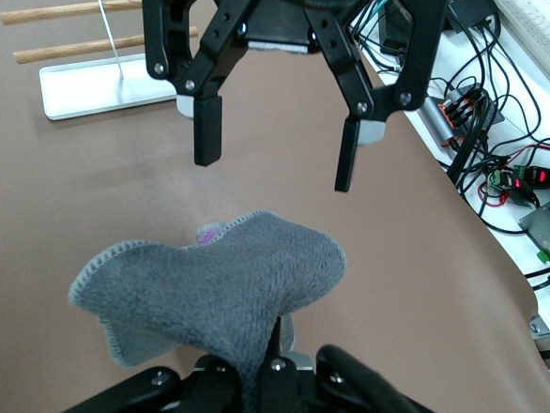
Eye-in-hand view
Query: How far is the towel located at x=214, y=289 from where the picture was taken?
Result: 5.3 inches or so.
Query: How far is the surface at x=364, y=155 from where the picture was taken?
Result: 22.7 inches or so.
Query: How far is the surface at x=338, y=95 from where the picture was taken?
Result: 25.0 inches or so.
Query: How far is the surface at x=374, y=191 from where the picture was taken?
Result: 21.5 inches or so.
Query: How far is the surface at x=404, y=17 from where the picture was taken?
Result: 29.4 inches or so.
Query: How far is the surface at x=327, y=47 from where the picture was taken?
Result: 7.2 inches or so.
